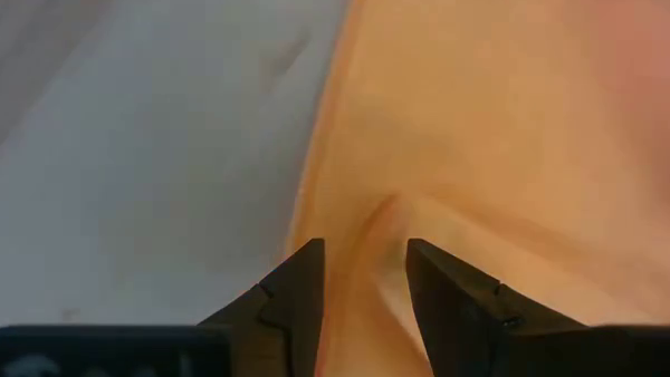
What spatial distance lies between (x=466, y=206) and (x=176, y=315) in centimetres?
11.2

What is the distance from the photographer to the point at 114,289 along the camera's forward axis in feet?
0.392

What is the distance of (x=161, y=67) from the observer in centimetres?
11.4

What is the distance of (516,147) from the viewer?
0.462ft

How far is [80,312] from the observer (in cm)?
11.8

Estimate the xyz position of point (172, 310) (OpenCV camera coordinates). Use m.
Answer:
(-0.057, 0.043, 0.125)

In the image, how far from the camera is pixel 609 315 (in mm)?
162

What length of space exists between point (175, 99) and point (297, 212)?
5.5cm

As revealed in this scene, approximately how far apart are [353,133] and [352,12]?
42mm

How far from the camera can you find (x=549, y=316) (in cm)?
6.2

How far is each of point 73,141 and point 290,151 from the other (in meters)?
0.068

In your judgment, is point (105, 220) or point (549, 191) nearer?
point (105, 220)

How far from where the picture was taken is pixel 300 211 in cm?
13.1

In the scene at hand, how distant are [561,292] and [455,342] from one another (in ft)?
0.353

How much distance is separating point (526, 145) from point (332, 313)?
0.325 feet

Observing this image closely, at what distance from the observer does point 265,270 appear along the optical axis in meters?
0.131

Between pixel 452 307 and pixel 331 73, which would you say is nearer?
pixel 452 307

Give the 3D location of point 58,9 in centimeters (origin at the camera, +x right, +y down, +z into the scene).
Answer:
(-8.2, -5.3, 10.5)

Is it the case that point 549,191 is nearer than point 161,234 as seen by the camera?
No

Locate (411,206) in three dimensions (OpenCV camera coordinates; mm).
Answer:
(28, 7, 133)

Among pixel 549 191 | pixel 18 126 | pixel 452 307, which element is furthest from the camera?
pixel 549 191

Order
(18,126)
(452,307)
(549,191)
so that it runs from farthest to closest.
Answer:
(549,191)
(18,126)
(452,307)

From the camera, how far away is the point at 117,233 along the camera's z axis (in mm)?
118
